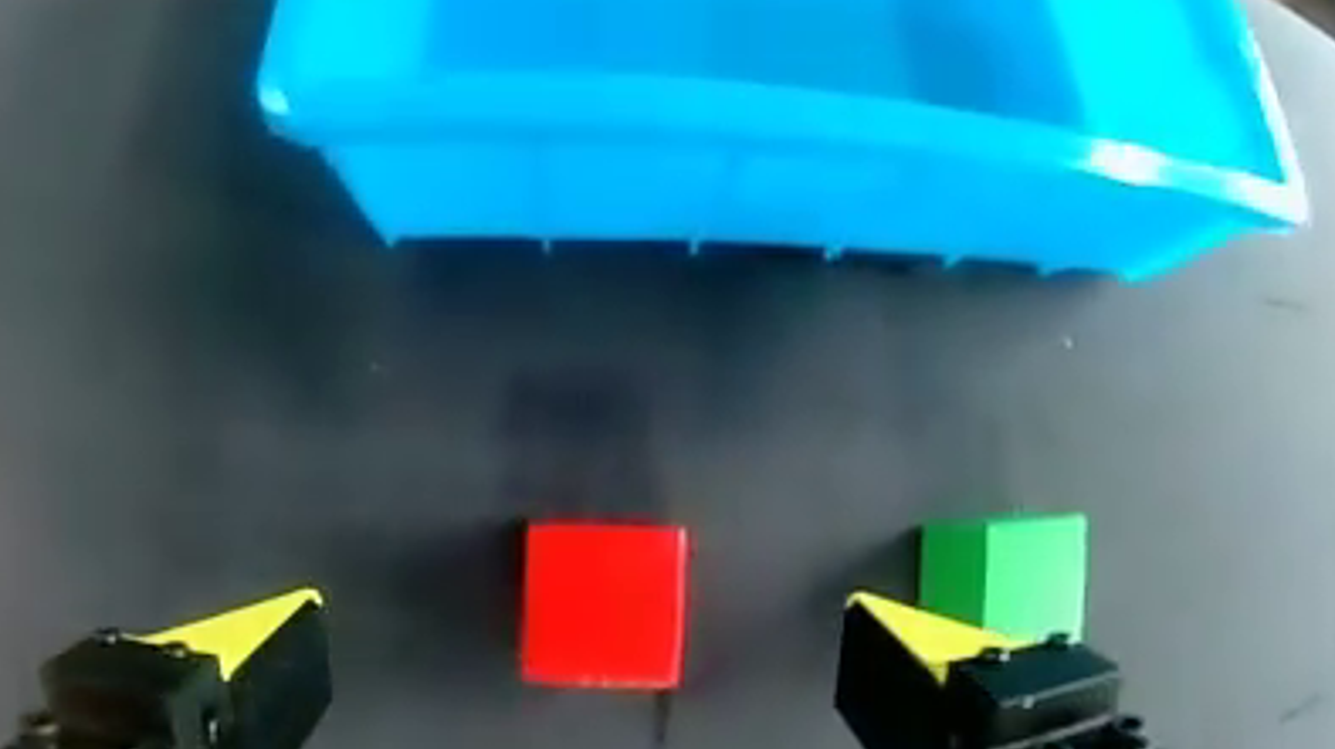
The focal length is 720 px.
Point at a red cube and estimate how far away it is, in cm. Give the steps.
Location: (604, 584)
Opposite edges: (523, 603), (682, 609)
Apparent size = √((682 - 523)² + (609 - 603)²) = 159 px
True size ≈ 2.9 cm
Depth = focal length × true size / apparent size = 720 × 2.9 / 159 = 13.1 cm
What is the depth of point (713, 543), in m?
0.153
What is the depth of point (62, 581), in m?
0.146
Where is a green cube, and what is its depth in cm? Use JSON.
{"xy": [1004, 574], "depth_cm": 12.3}
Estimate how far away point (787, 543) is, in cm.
15.4
